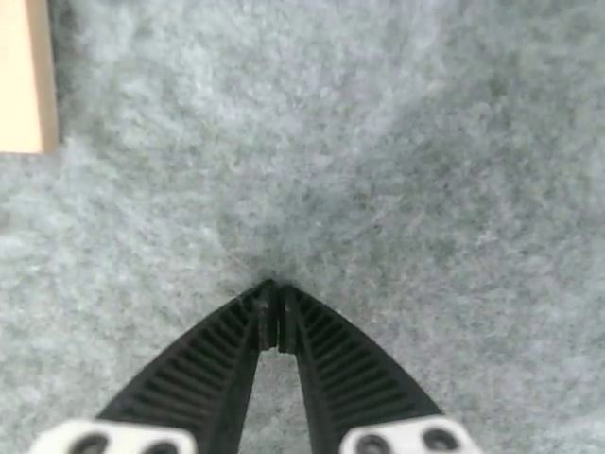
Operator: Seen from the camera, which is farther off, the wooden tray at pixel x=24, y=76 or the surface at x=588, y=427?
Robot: The surface at x=588, y=427
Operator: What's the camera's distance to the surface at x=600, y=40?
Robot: About 0.102 m
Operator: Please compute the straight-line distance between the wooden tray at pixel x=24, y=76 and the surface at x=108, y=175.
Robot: About 0.028 m
